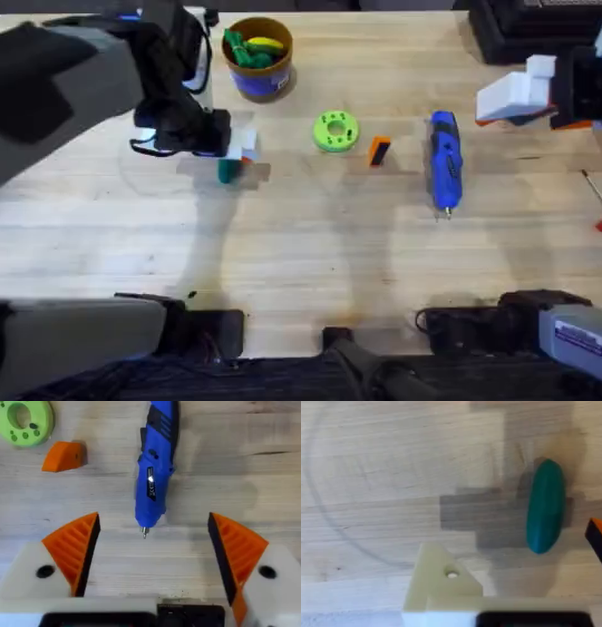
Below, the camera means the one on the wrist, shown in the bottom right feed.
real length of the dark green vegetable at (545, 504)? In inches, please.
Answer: Best guess, 3.3 inches.
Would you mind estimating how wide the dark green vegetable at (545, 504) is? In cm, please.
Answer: Maybe 3.2 centimeters.
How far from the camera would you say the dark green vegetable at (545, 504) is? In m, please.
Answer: Maybe 0.190 meters.
